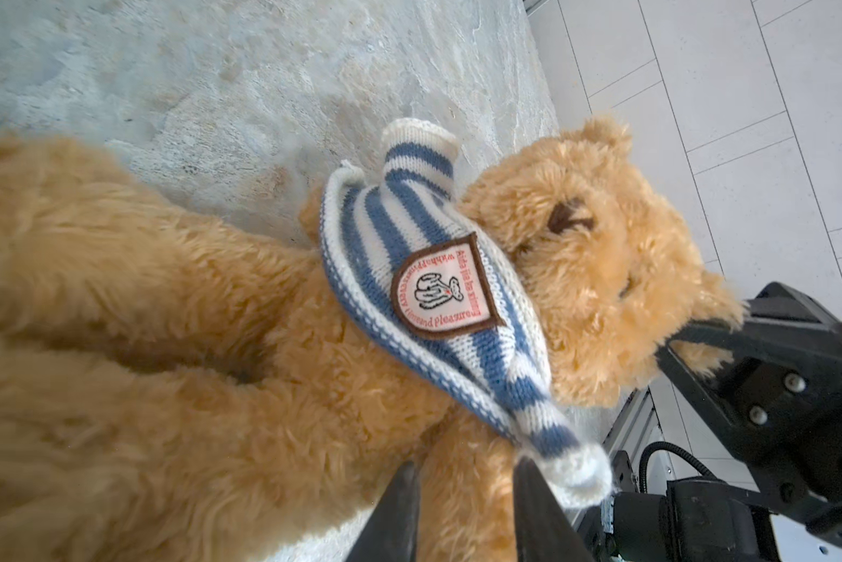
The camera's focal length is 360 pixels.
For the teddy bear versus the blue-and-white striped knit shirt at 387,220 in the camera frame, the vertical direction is down.
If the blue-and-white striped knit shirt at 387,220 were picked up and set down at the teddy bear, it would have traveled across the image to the left.
